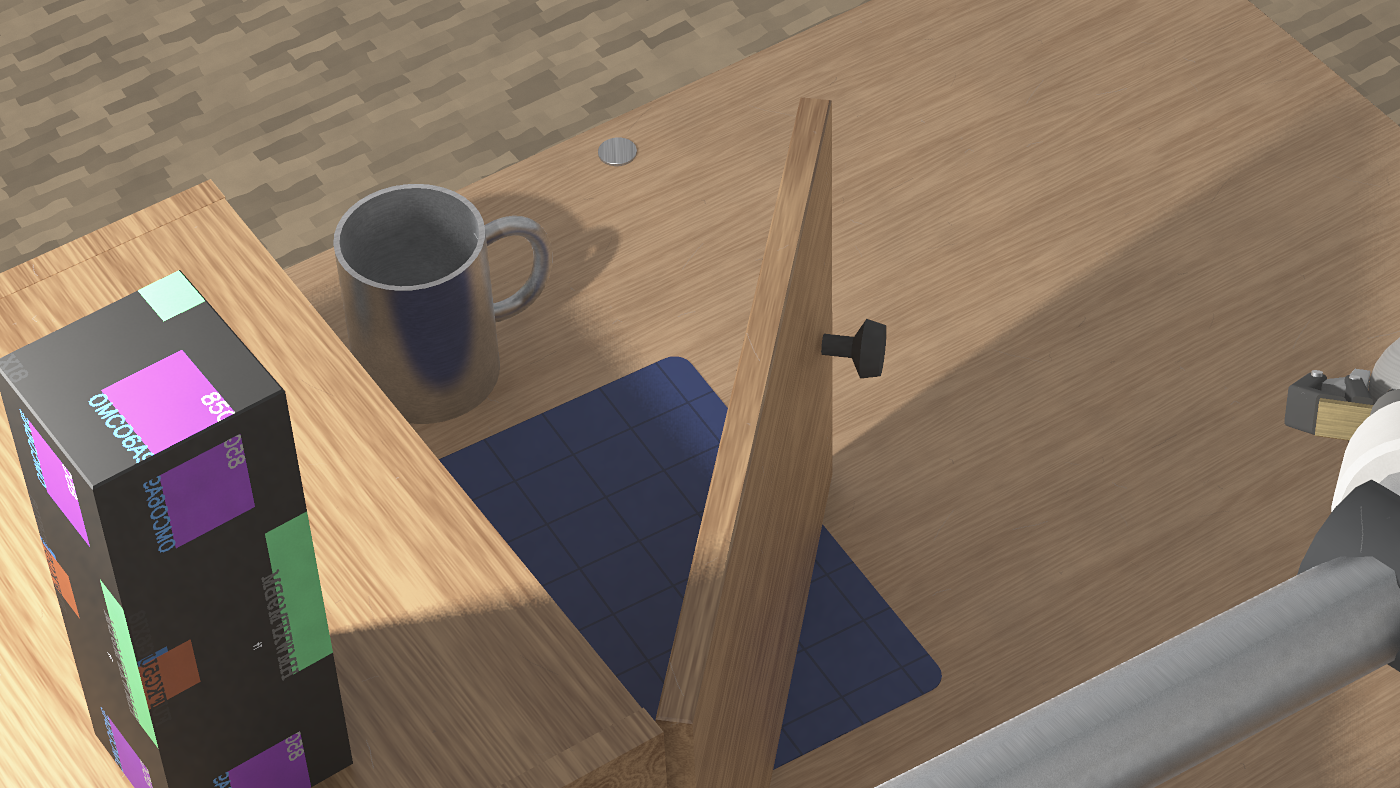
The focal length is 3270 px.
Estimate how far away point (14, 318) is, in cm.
136.2
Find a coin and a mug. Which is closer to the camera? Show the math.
Coin: pixel (617, 151), depth ≈ 178.7 cm
Mug: pixel (435, 321), depth ≈ 160.6 cm
Compare the depths: 160.6 < 178.7
Answer: mug
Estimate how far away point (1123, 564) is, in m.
1.582
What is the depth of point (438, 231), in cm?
165.6
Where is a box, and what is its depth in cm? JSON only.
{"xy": [179, 544], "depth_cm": 106.7}
